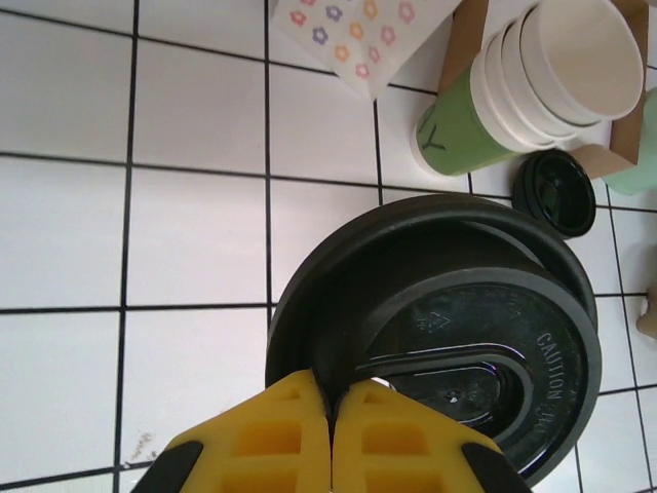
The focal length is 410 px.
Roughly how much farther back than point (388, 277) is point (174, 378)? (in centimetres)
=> 19.0 cm
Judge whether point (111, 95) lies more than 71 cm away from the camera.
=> no
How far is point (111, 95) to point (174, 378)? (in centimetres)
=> 20.5 cm
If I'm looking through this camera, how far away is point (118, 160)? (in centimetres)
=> 28.3 cm
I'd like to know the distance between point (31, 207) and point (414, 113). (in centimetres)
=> 31.6 cm
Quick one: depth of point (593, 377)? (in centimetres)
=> 10.1 cm
